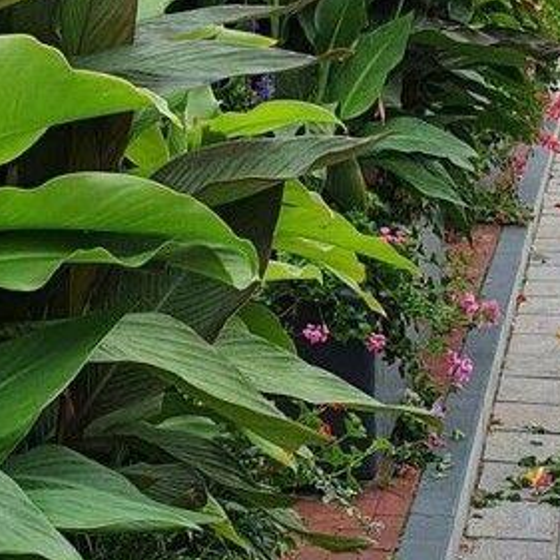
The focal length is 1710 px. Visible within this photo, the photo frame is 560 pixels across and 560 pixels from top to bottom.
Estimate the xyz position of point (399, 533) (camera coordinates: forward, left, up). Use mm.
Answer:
(3937, -272, -576)

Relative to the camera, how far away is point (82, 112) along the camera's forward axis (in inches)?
55.5

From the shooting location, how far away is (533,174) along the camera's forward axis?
28.4ft

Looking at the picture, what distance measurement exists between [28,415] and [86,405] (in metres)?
0.57

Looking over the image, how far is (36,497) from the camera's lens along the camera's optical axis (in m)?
1.58

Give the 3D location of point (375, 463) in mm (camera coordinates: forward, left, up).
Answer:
(4274, -237, -454)

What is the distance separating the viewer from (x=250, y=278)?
175cm

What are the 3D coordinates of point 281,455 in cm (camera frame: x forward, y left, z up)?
(230, 0, -23)

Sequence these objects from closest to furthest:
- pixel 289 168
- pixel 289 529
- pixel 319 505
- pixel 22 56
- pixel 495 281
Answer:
pixel 22 56, pixel 289 168, pixel 289 529, pixel 319 505, pixel 495 281

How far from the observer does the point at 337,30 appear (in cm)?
431

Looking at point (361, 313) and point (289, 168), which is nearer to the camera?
point (289, 168)

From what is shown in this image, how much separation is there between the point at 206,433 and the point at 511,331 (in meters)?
3.95

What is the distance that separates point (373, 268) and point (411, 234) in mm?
200

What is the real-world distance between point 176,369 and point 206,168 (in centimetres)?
31

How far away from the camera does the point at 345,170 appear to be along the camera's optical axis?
4178mm

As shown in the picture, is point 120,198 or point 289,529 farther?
point 289,529

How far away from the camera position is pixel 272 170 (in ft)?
6.59

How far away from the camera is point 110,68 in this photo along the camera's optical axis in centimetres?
205

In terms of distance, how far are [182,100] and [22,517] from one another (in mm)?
1340

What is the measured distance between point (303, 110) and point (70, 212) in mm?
864

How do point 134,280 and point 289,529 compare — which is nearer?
point 134,280

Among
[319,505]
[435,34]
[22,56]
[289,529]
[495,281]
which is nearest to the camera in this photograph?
[22,56]

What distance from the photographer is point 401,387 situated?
15.3 ft
